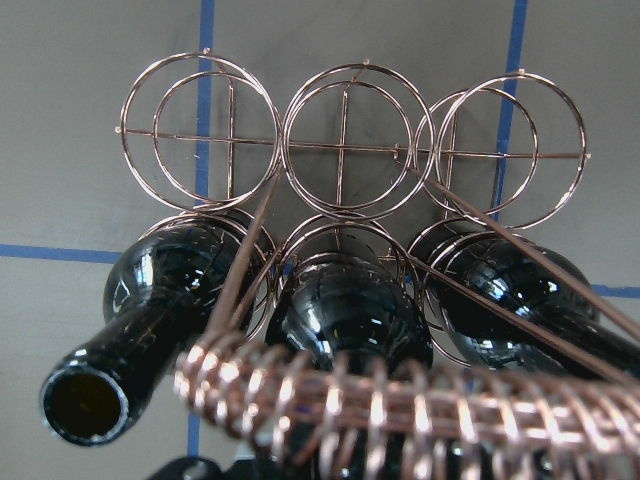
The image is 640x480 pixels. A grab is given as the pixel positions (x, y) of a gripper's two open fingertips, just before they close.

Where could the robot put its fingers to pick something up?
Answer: [[126, 91], [139, 213]]

